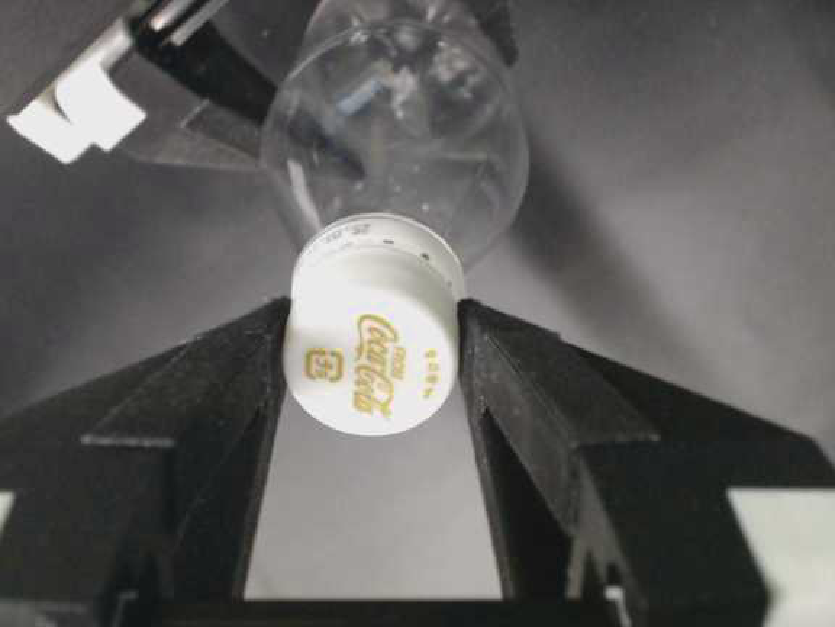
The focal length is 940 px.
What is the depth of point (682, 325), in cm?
38.2
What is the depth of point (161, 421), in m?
0.095
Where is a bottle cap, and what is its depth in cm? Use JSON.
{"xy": [379, 282], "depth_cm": 15.7}
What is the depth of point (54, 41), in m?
0.137
